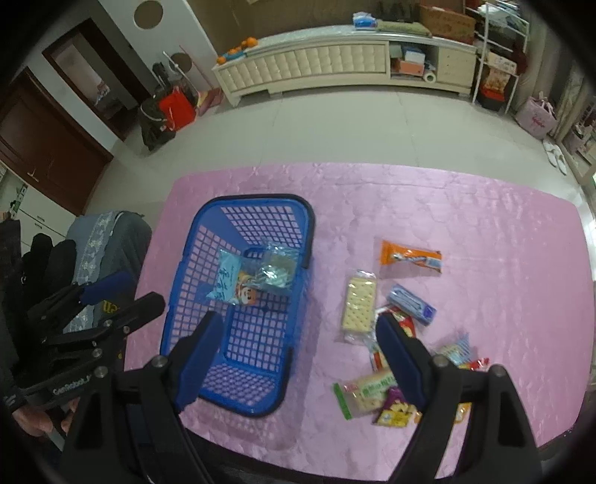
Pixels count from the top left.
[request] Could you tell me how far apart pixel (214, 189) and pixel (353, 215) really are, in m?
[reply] 0.304 m.
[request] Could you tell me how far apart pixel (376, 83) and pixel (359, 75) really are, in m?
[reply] 0.117 m.
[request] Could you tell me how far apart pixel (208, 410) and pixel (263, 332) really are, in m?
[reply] 0.178 m.
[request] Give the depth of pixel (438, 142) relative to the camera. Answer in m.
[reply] 0.848 m.
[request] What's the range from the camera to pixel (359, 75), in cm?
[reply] 100.1 cm.
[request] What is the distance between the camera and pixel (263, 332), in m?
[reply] 0.331 m.
